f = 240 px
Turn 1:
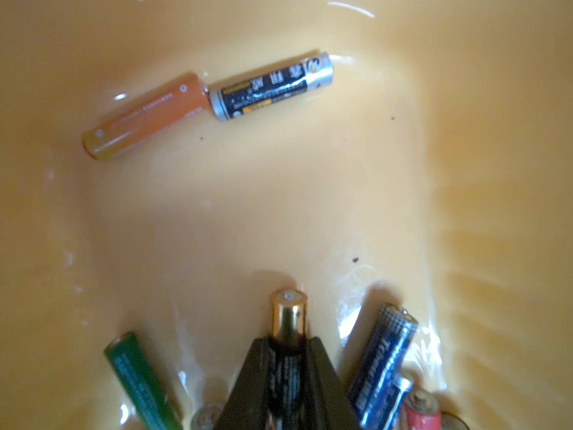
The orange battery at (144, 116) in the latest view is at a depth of 8.1 centimeters.
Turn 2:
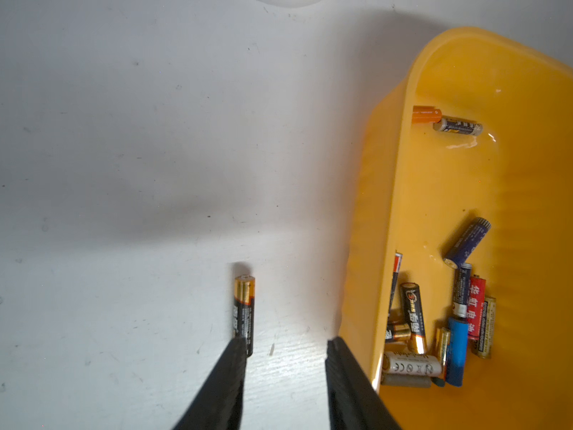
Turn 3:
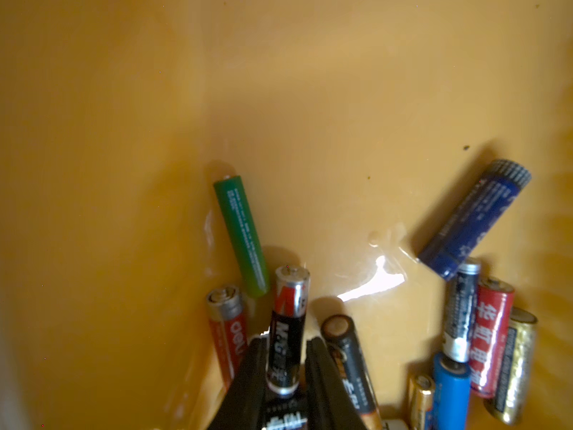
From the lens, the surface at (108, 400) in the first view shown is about 9.8 centimeters away.
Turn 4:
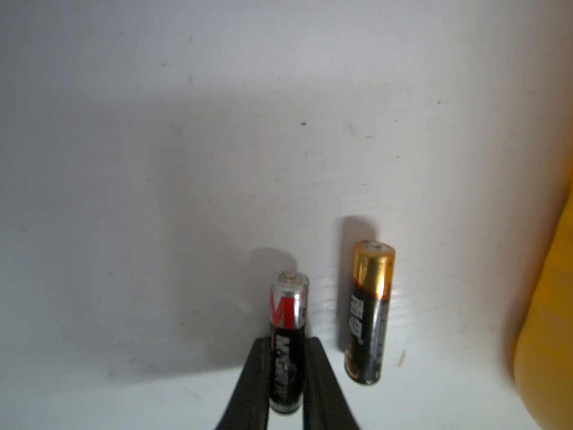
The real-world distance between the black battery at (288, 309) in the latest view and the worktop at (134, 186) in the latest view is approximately 6.1 centimeters.
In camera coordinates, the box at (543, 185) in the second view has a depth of 18.8 centimeters.
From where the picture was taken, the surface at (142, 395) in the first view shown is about 9.4 centimeters away.
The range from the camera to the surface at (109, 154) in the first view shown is 8.4 centimeters.
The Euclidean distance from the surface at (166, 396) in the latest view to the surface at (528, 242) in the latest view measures 15.4 centimeters.
